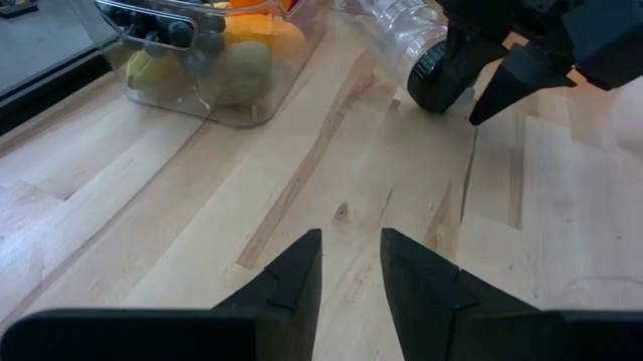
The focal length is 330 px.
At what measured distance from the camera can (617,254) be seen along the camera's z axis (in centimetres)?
23.2

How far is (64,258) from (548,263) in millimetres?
318

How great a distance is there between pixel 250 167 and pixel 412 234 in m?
0.134

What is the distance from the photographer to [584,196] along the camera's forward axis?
0.267 m

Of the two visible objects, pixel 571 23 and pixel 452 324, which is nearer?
pixel 452 324

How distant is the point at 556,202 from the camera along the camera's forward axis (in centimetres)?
26.0

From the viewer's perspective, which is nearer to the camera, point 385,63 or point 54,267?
point 54,267

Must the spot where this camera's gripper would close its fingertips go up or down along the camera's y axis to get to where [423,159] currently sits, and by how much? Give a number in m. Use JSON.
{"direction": "up", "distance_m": 0.040}

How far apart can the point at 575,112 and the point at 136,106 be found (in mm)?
441

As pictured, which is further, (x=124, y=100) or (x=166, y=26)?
(x=124, y=100)

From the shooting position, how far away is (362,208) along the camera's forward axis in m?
0.243

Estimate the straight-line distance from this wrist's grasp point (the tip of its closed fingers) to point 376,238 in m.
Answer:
0.122

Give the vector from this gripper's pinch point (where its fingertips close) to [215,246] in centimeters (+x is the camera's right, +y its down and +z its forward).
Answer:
(-8.2, 2.2, 10.4)

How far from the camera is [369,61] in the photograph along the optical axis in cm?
37.4

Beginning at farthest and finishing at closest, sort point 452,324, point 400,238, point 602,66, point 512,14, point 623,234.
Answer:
point 623,234, point 512,14, point 602,66, point 400,238, point 452,324

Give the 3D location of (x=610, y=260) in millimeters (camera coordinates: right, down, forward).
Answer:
(203, 54, 229)

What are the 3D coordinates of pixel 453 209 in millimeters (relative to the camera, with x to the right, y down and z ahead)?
(99, 19, 248)

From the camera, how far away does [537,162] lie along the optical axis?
287 millimetres

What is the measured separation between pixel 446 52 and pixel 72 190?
30.2 cm

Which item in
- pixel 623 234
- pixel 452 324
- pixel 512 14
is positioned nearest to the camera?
pixel 452 324

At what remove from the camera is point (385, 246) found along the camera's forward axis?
100 mm

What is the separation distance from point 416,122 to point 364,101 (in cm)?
5.6

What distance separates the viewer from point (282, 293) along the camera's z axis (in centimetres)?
6.3

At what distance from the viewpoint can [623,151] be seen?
12.05 inches

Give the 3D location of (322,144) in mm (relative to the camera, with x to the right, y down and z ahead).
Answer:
(-2, -34, 282)

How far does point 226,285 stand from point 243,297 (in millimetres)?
149

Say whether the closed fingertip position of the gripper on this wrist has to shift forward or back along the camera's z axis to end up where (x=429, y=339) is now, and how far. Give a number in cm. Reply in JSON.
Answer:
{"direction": "back", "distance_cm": 3.8}
